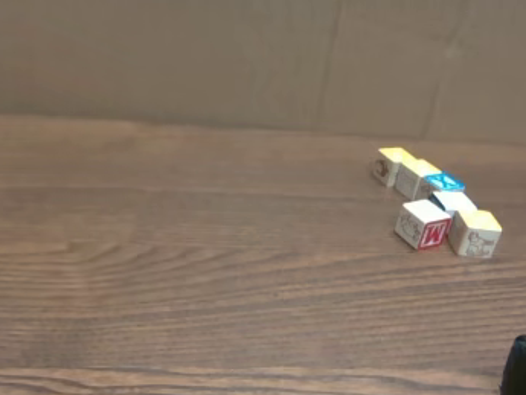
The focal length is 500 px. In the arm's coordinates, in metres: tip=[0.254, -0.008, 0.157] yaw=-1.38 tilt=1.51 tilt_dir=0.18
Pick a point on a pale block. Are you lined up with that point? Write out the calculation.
Pale block: at (423, 224)
Going straight down, the gripper lands: below the image
Offset right in the image: about 0.172 m
Offset up in the image: about 0.279 m
Image right, in the arm's axes = (cos(yaw), sin(yaw)) = (cos(-1.38), sin(-1.38)) = (0.190, -0.982)
Image up, in the arm's axes = (-sin(yaw), cos(yaw)) = (0.982, 0.190)
Move = offset right * image right + offset up * image up = 0.172 * (0.190, -0.982) + 0.279 * (0.982, 0.190) = (0.307, -0.116) m
Target = tip + move = (0.254, -0.008) + (0.307, -0.116) = (0.561, -0.124) m
Length of the move = sqrt(0.307^2 + (-0.116)^2) = 0.328 m
Lined up (within 0.02 m)? 0.328 >= 0.02, so no
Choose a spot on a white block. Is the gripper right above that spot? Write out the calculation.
White block: at (476, 231)
Going straight down, the gripper lands: below the image
Offset right in the image: about 0.216 m
Offset up in the image: about 0.273 m
Image right, in the arm's axes = (cos(yaw), sin(yaw)) = (cos(-1.38), sin(-1.38)) = (0.190, -0.982)
Image up, in the arm's axes = (-sin(yaw), cos(yaw)) = (0.982, 0.190)
Move = offset right * image right + offset up * image up = 0.216 * (0.190, -0.982) + 0.273 * (0.982, 0.190) = (0.309, -0.160) m
Target = tip + move = (0.254, -0.008) + (0.309, -0.160) = (0.563, -0.168) m
Length of the move = sqrt(0.309^2 + (-0.160)^2) = 0.348 m
Lined up (within 0.02 m)? 0.348 >= 0.02, so no
